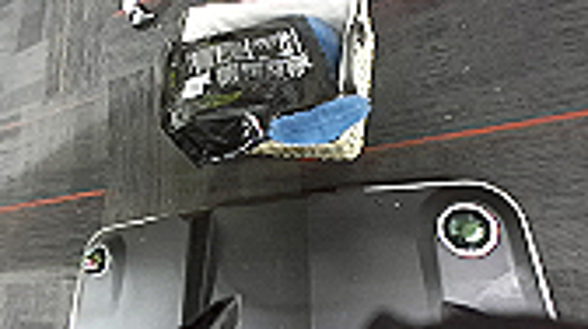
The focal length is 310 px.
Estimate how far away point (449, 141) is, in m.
0.586
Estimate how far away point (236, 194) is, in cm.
74.7
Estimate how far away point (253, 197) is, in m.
0.728
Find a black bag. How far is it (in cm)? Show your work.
Position in the image: (246, 75)
Endpoints: (162, 110), (328, 70)
Span in pixels = √((328 − 162)² + (110 − 70)²) = 171 px
True span ≈ 27.6 cm
Distance from the camera = focal length × true span / span in pixels = 310 × 27.6 / 171 = 50.0 cm
